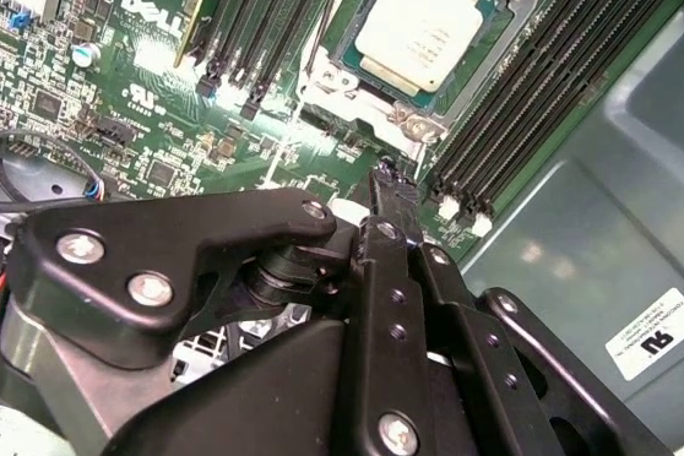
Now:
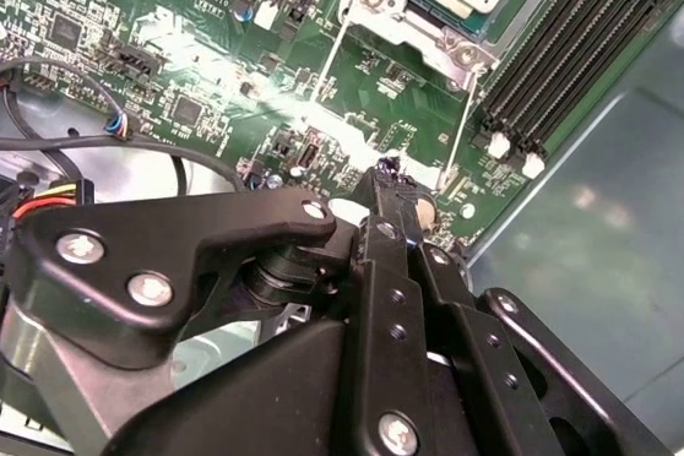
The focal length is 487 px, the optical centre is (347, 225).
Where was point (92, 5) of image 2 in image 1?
[71, 82]
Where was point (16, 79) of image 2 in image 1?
[2, 146]
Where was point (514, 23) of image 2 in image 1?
[460, 99]
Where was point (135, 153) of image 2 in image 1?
hidden
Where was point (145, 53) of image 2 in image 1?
[120, 124]
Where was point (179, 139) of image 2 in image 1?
[154, 197]
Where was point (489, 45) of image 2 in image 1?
[438, 117]
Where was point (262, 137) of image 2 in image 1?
hidden
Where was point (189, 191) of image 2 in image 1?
hidden
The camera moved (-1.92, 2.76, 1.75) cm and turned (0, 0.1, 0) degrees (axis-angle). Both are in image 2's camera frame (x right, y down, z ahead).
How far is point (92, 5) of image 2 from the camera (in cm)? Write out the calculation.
In image 1: (71, 82)
Lens distortion: small
Without the rotation = (71, 82) rotated by (0, -0.1, 0) degrees = (70, 82)
Disparity in y = 82 - 5 = 77 px
Pixels from centre = 82 - 225 = -143 px
Depth = (focal length × move down - pixels from centre × move ahead) / disparity = (487 × 2.76 - (-143) × 1.75) / 77 = (1344.12 - (-250.25)) / 77 = 1594.37 / 77 = 20.7 cm
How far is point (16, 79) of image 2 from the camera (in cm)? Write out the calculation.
In image 1: (2, 146)
Lens distortion: small
Without the rotation = (2, 146) rotated by (0, -0.1, 0) degrees = (1, 146)
Disparity in y = 146 - 79 = 67 px
Pixels from centre = 146 - 225 = -79 px
Depth = (focal length × move down - pixels from centre × move ahead) / disparity = (487 × 2.76 - (-79) × 1.75) / 67 = (1344.12 - (-138.25)) / 67 = 1482.37 / 67 = 22.1 cm
